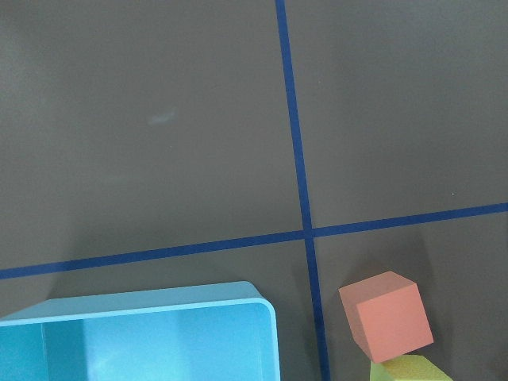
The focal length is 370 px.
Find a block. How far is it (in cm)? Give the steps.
Position in the image: (383, 305)
Edges: (373, 276), (399, 355)
Apparent size = sqrt((399 - 373)**2 + (355 - 276)**2) = 83 px
Actual size ~ 8.3 cm
Distance = focal length * actual size / apparent size = 370 * 8.3 / 83 = 37.0 cm
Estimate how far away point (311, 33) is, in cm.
41.0
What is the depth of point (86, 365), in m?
0.387
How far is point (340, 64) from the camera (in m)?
0.413
